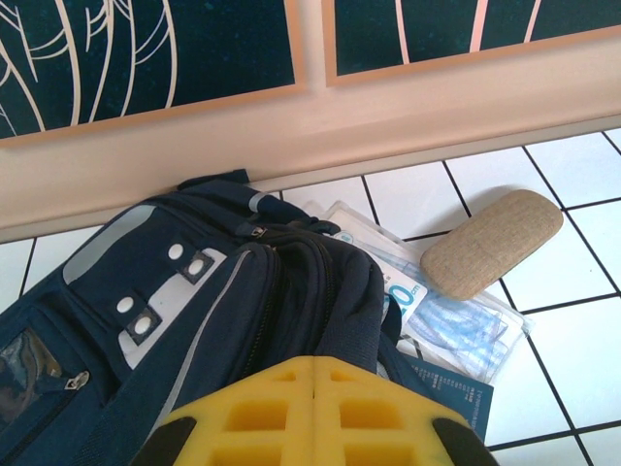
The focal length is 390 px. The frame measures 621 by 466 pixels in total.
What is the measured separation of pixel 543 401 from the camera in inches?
12.43

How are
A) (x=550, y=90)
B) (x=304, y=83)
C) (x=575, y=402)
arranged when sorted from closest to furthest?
(x=575, y=402)
(x=304, y=83)
(x=550, y=90)

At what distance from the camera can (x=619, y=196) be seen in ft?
1.355

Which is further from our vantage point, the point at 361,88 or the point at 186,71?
the point at 361,88

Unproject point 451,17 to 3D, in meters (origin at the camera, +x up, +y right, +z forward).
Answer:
(0.204, 0.134, 0.357)

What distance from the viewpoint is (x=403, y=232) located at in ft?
1.359

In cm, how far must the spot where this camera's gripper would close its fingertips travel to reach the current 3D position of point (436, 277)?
28.0

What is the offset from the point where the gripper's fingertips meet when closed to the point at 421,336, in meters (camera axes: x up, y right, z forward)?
(-0.058, 0.102, 0.257)

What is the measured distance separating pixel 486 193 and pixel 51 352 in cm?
45.7

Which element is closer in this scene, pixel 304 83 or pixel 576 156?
pixel 304 83

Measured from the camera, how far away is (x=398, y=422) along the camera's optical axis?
0.067m

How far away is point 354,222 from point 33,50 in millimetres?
333

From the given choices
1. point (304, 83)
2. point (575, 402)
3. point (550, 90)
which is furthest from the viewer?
point (550, 90)

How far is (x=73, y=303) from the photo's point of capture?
1.115 ft

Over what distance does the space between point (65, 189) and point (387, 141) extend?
391 millimetres

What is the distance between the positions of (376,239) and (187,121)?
236 millimetres

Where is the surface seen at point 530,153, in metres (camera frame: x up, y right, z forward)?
(0.097, 0.265, 0.455)

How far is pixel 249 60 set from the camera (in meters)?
0.360

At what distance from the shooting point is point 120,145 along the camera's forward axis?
1.356 feet

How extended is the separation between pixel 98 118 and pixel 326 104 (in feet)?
0.768

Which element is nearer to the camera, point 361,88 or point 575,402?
point 575,402

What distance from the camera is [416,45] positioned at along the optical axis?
37.4cm

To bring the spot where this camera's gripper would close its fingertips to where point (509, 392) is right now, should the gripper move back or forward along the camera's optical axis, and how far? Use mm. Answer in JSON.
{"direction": "forward", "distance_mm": 228}

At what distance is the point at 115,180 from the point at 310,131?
0.774 feet

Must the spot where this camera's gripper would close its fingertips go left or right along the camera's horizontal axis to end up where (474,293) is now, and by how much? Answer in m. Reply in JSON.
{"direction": "right", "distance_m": 0.147}

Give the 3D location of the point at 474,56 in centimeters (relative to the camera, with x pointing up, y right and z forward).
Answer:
(18.5, 17.3, 39.5)

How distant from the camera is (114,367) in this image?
0.313 meters
